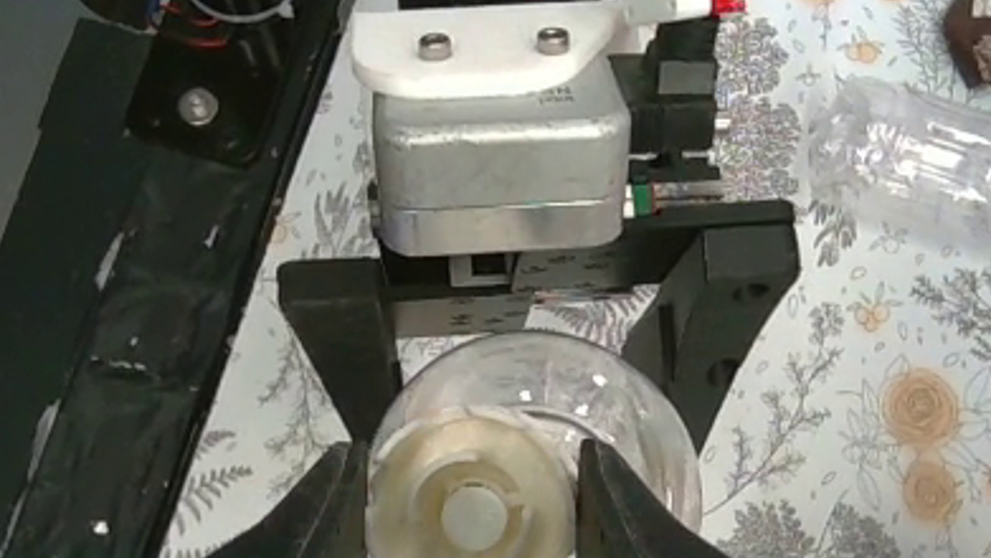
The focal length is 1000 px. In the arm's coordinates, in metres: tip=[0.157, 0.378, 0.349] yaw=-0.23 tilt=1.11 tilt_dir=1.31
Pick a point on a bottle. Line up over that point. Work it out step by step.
Bottle: at (949, 173)
Spot straight below the gripper: (475, 466)
Gap right in the picture: about 0.240 m
Gap up in the picture: about 0.172 m
Picture right, in the arm's axes = (cos(yaw), sin(yaw)) = (cos(-0.23), sin(-0.23)) = (0.974, -0.228)
Picture up, in the arm's axes = (-sin(yaw), cos(yaw)) = (0.228, 0.974)
Move = gap right * picture right + gap up * picture up = 0.240 * (0.974, -0.228) + 0.172 * (0.228, 0.974) = (0.273, 0.113) m
Target = tip + move = (0.157, 0.378) + (0.273, 0.113) = (0.430, 0.491) m
Length of the move = sqrt(0.273^2 + 0.113^2) = 0.295 m
Lined up before moving (within 0.02 m)? 0.295 >= 0.02, so no
